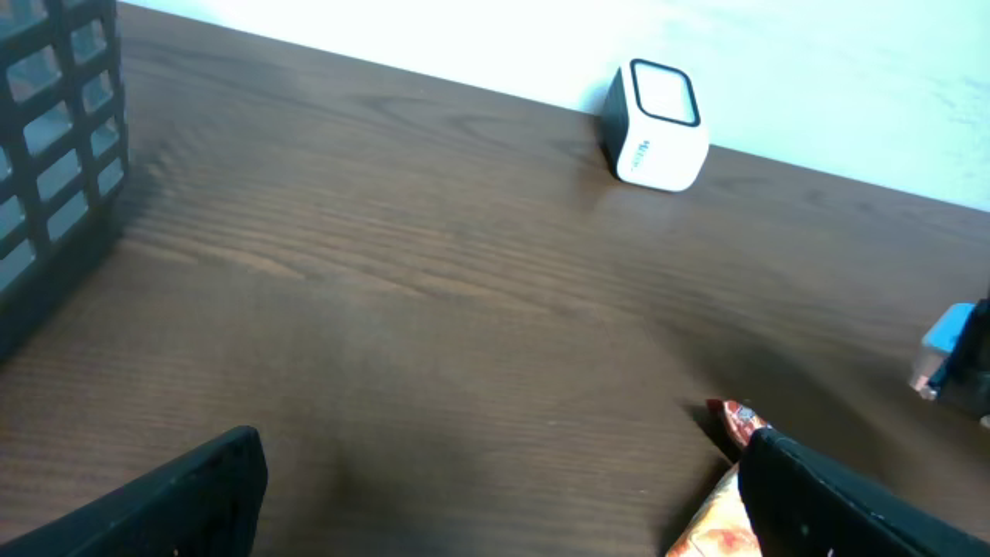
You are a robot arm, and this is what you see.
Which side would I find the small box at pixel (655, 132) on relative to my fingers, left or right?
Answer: right
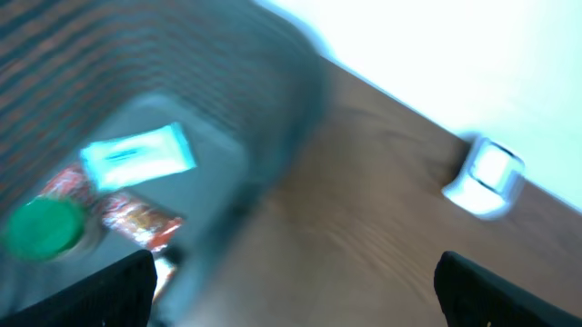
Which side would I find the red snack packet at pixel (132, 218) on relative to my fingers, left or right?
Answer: left
